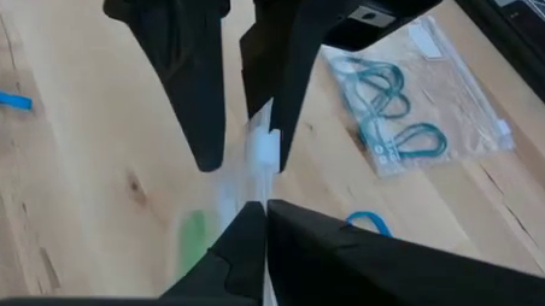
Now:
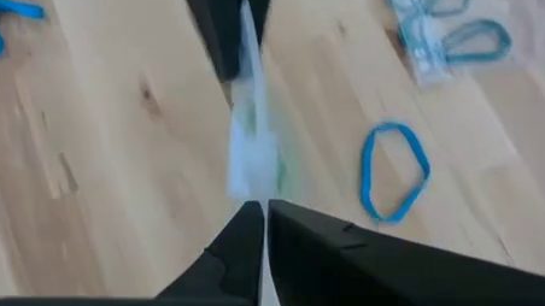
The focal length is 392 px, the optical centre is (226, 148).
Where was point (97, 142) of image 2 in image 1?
[82, 234]
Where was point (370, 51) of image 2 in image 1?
[337, 147]
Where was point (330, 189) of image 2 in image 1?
hidden
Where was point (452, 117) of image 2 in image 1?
[411, 205]
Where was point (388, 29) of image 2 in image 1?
[349, 129]
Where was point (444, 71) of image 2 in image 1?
[399, 164]
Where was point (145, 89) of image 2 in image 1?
[132, 181]
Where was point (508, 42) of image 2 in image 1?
[444, 141]
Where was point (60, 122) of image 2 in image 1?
[43, 213]
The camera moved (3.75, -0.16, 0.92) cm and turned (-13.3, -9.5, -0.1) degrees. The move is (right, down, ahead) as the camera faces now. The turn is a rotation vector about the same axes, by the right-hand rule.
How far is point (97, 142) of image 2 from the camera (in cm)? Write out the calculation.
Same point in image 1: (82, 234)
Lens distortion: small
Without the rotation = (82, 234) rotated by (13.3, 9.5, 0.1) degrees = (155, 140)
Disparity in x = 155 - 97 = 58 px
Pixels from centre = 155 - 226 = -71 px
Depth = (focal length · move right - pixels from centre · move ahead) / disparity = (392 · 3.75 - (-71) · 0.92) / 58 = (1470 - (-65.32)) / 58 = 1535.32 / 58 = 26.5 cm
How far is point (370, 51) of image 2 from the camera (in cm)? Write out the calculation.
Same point in image 1: (337, 147)
Lens distortion: small
Without the rotation = (337, 147) rotated by (13.3, 9.5, 0.1) degrees = (416, 51)
Disparity in x = 416 - 370 = 46 px
Pixels from centre = 416 - 226 = 190 px
Depth = (focal length · move right - pixels from centre · move ahead) / disparity = (392 · 3.75 - 190 · 0.92) / 46 = (1470 - 174.8) / 46 = 1295.2 / 46 = 28.2 cm
